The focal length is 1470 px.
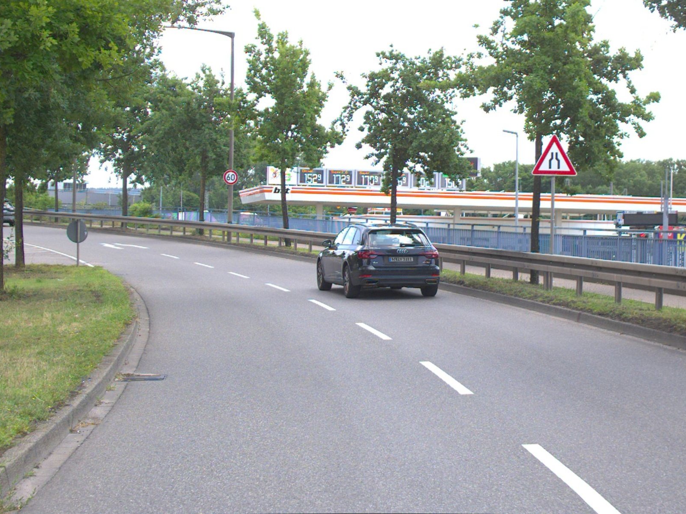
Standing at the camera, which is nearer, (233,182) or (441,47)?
(441,47)

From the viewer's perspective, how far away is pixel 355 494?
27.0 feet

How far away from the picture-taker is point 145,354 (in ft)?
55.3

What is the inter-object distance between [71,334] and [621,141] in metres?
14.7

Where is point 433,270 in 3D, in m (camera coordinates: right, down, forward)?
(1.66, 0.24, 26.96)

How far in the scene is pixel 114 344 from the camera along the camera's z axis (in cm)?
1622

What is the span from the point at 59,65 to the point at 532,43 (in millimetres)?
14049

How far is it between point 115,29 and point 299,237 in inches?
1442

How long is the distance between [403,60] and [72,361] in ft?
85.0

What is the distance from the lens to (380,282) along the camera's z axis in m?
27.3

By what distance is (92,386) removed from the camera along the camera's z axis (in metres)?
12.5

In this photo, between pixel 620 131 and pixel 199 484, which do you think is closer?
pixel 199 484

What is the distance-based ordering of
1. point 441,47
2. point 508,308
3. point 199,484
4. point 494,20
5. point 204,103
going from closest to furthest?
1. point 199,484
2. point 508,308
3. point 494,20
4. point 441,47
5. point 204,103

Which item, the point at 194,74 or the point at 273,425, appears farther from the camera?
the point at 194,74

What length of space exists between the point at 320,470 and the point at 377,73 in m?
32.9

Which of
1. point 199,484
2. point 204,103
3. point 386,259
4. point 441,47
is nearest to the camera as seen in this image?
point 199,484

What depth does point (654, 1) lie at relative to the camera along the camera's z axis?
1833cm

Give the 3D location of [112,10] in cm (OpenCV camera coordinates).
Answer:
(-245, -261, 1563)

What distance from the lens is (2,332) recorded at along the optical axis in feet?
61.6

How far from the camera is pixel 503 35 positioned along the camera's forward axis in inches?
1149

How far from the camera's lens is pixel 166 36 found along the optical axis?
16453 mm

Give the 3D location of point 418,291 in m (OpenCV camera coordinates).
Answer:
(1.47, 0.67, 28.76)

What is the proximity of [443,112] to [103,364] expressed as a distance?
1049 inches
